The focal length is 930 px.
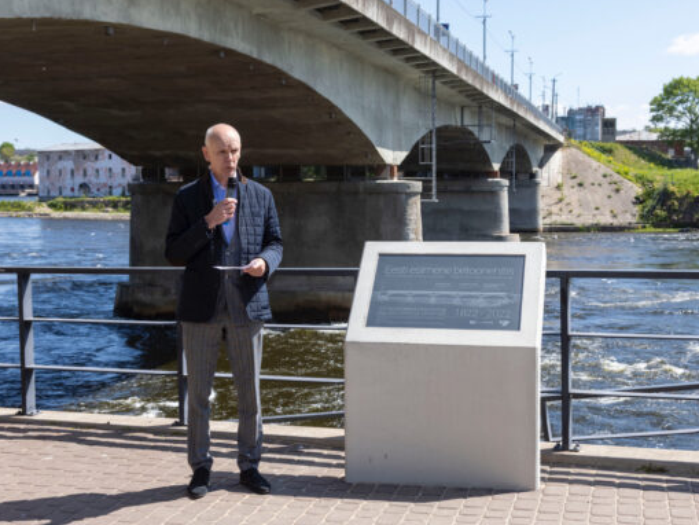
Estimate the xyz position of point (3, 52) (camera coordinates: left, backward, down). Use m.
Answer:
(5.36, -14.44, -3.25)

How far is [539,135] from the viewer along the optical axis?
56.0 metres

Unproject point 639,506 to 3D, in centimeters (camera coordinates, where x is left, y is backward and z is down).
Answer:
(-153, -492, 129)

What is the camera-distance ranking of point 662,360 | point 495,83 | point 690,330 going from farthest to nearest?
point 495,83 > point 690,330 > point 662,360

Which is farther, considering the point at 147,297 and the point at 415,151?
the point at 415,151

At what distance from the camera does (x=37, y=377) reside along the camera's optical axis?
16797 mm

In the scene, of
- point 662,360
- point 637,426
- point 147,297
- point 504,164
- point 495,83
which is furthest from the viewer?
point 504,164

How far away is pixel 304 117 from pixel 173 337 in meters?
5.97

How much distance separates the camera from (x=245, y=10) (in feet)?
52.8

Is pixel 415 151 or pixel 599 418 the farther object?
pixel 415 151

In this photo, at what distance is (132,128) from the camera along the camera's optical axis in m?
22.9

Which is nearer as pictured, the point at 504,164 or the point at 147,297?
the point at 147,297

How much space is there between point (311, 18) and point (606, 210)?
147ft

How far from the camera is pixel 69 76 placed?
55.7 feet

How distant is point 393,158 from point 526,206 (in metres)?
30.9

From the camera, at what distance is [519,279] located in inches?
214

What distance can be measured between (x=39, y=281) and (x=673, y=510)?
31.5 metres

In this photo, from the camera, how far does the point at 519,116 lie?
4047 cm

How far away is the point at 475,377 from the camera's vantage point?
5.20 m

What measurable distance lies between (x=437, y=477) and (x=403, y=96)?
71.1ft

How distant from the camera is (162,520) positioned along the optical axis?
483cm

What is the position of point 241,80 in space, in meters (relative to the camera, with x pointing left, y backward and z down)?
(2.16, -18.49, -3.62)

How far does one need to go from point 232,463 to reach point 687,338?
290 cm
